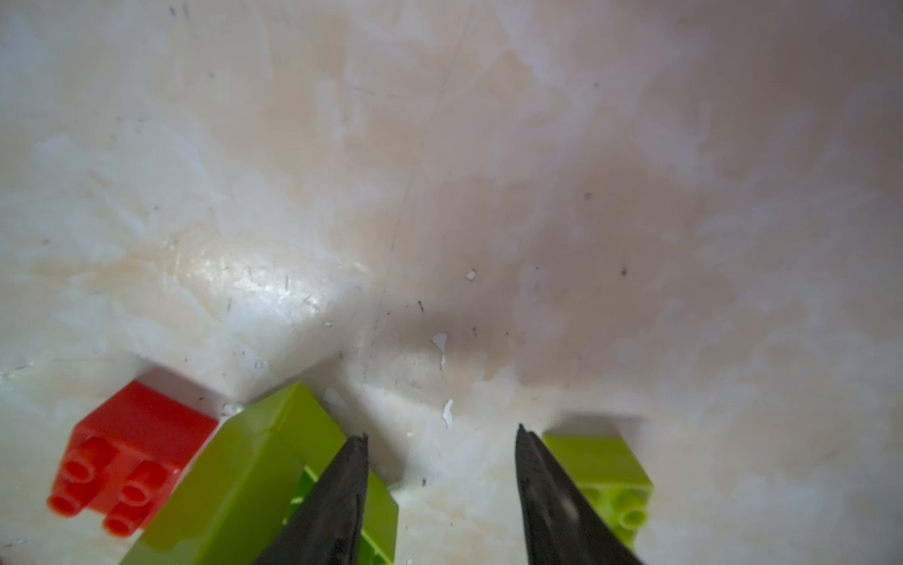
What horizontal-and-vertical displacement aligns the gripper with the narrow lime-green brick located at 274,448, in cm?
left 4.6 / up 0.8
